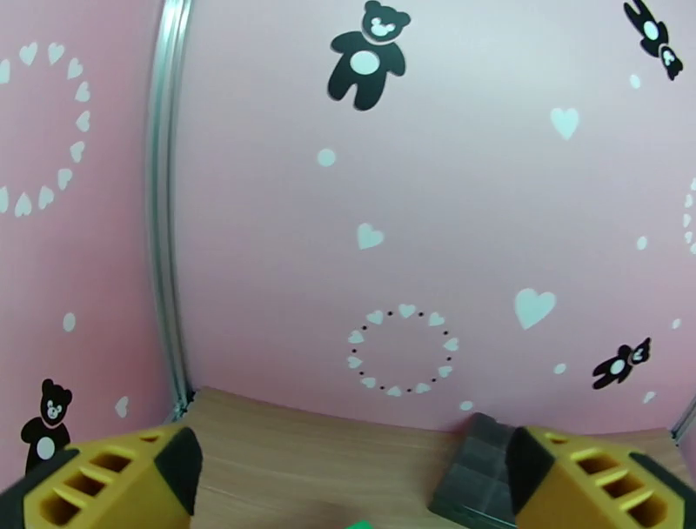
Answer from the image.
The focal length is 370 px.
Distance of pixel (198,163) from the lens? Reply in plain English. 0.463 metres from the camera.
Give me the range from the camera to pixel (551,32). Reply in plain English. Depth: 0.342 metres.
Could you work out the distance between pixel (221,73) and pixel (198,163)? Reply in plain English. approx 0.130 metres
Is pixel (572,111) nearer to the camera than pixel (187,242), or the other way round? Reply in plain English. Pixel (572,111).
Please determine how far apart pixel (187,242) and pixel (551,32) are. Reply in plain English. It's about 0.603 metres.
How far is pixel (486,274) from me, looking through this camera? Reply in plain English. I'd estimate 0.484 metres.
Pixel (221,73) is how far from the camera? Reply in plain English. It's about 0.412 metres away.
